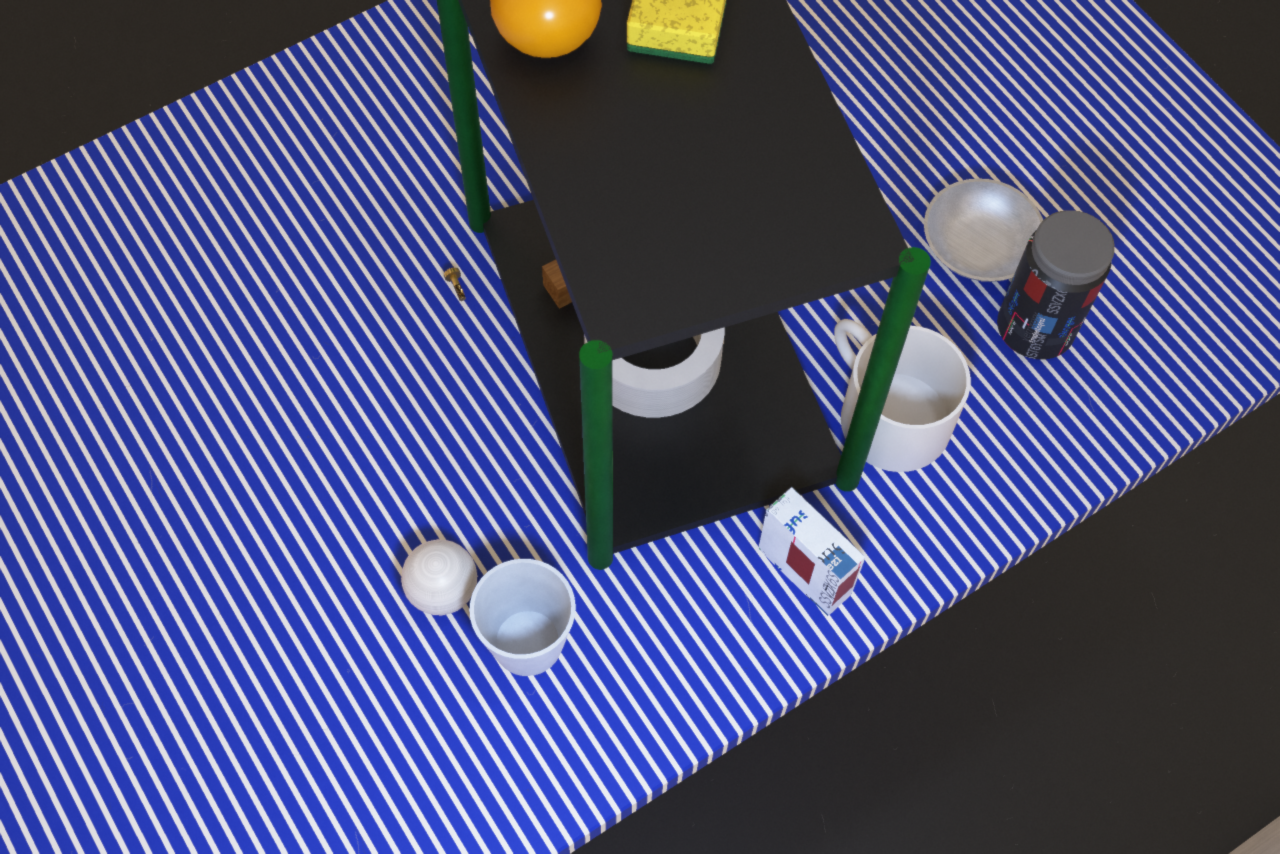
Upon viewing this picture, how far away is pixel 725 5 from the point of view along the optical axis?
108.0 cm

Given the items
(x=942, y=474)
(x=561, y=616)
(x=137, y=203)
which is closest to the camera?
(x=561, y=616)

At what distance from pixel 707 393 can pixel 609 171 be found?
0.322 meters

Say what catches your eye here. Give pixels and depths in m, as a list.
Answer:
- jar (1055, 284): 1.237 m
- bowl (980, 228): 1.391 m

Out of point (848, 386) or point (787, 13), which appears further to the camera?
point (848, 386)

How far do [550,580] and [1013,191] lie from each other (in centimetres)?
53.7

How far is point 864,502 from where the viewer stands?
127.9 cm

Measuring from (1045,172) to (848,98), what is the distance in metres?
0.187

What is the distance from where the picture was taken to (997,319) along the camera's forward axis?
4.420 feet

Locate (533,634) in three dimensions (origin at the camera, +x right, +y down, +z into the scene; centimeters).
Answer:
(-8.1, 15.7, 122.2)

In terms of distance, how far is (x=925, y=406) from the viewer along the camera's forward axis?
1.313 meters

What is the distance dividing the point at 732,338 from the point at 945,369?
0.575 ft

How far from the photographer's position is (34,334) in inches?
52.62

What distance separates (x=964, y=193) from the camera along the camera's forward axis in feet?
4.564

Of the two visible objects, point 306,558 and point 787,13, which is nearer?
point 787,13

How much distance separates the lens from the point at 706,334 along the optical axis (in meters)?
1.275

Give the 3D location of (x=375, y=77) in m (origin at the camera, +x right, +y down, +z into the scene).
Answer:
(-0.239, -0.316, 1.460)

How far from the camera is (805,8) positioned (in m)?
1.502
